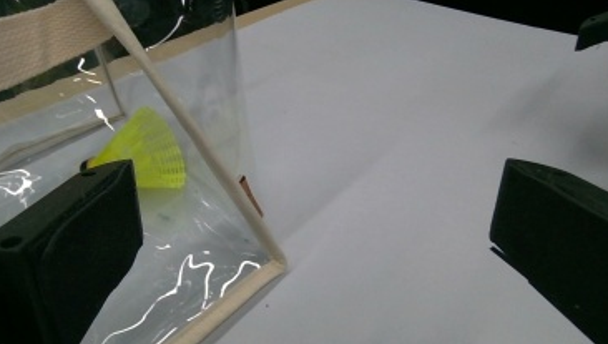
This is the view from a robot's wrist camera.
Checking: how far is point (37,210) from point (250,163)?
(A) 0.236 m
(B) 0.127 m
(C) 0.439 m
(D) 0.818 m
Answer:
A
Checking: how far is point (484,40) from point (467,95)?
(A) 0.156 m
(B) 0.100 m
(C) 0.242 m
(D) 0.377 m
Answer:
A
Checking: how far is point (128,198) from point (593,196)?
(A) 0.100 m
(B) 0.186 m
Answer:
A
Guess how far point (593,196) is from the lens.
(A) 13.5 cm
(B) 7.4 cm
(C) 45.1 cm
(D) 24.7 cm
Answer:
B
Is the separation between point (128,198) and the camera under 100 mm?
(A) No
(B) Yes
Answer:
B
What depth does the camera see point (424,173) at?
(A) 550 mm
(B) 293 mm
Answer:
B
